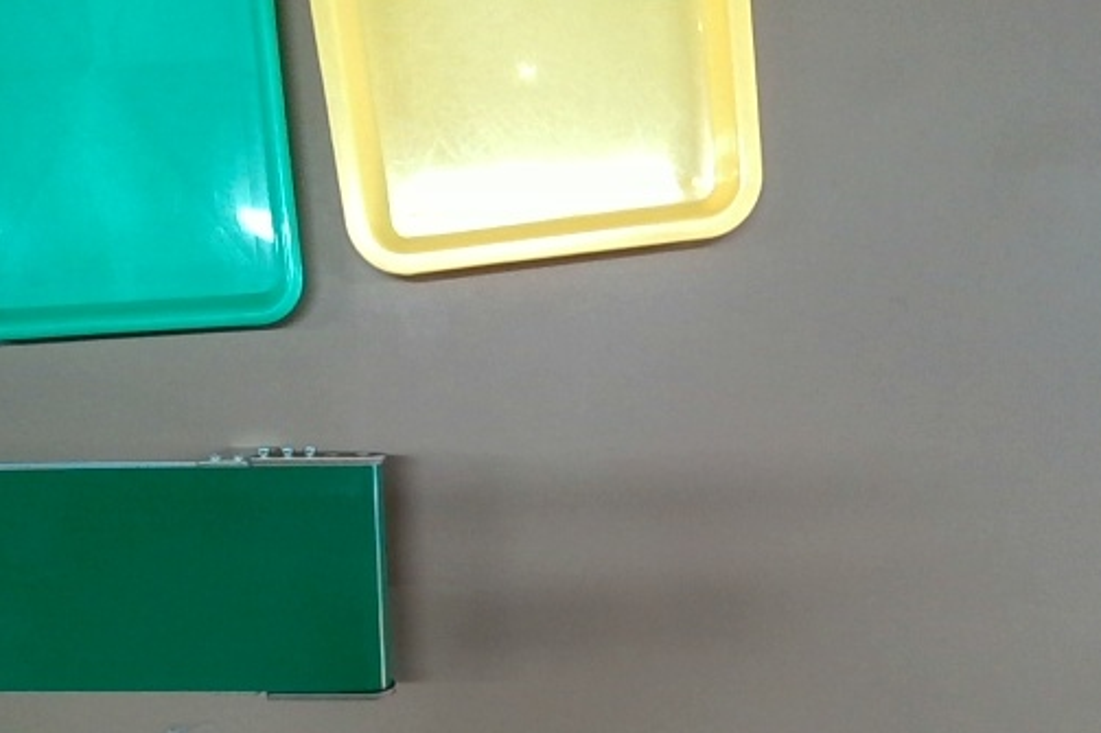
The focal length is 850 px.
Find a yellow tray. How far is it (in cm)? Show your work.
Position in the image: (530, 110)
Edges: (332, 120), (756, 93)
Size in pixels = √((756 - 332)² + (120 - 93)²) = 425 px
Real size ≈ 26.5 cm
Depth = focal length × real size / size in pixels = 850 × 26.5 / 425 = 53.0 cm
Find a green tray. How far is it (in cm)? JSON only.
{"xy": [84, 114], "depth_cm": 54.6}
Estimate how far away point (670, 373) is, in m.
0.578
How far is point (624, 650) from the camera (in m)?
0.617
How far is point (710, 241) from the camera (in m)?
0.560
